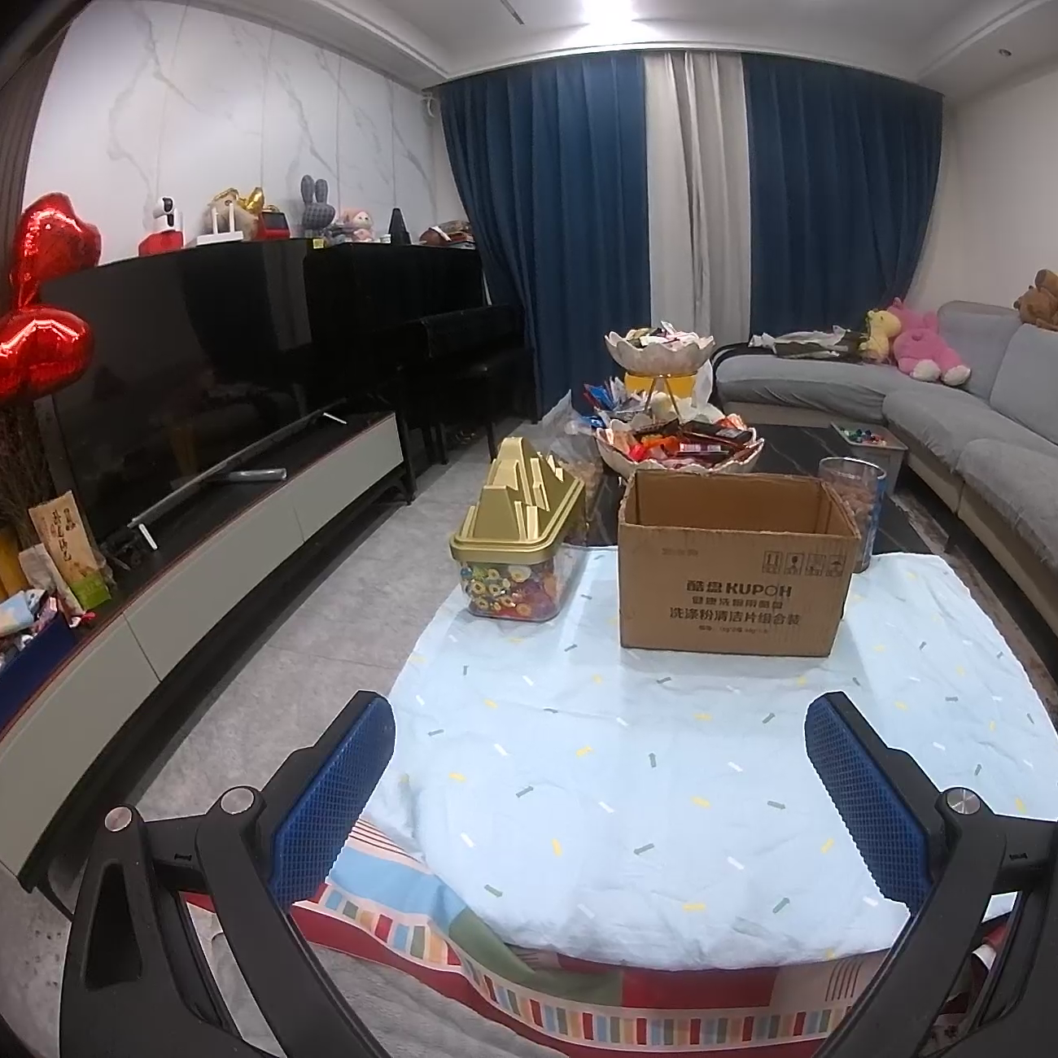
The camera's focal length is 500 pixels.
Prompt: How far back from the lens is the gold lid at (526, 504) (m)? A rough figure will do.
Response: 0.56 meters.

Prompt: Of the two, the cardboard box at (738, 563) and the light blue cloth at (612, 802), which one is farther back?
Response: The cardboard box.

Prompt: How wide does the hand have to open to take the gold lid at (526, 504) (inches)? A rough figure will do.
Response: 4 inches.

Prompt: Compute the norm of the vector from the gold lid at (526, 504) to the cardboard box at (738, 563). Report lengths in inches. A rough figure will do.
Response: 10 inches.

